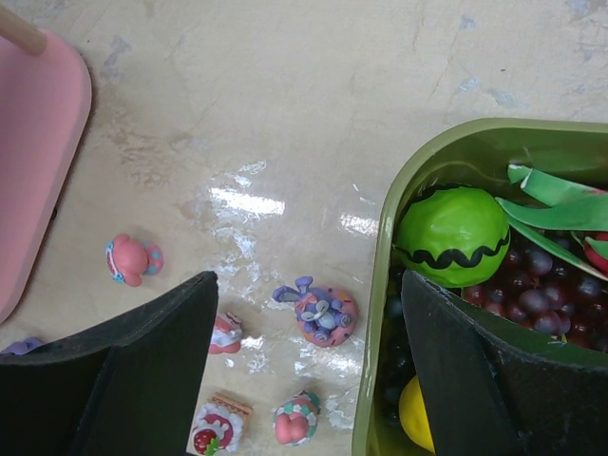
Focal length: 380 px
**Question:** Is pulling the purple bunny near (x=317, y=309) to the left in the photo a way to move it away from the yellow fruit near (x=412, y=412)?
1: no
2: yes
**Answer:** 2

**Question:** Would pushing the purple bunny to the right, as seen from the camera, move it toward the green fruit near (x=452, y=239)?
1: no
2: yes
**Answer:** 2

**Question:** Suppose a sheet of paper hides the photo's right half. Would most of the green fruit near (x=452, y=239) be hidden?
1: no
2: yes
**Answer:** 2

